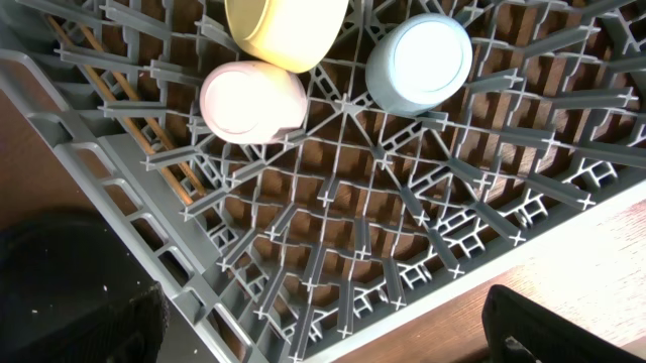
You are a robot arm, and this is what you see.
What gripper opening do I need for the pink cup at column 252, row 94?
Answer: 5.8 cm
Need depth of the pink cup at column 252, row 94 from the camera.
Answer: 23.1 cm
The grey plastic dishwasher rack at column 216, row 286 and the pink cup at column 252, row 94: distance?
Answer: 20.5 cm
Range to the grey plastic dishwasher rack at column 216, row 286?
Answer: 33.1 cm
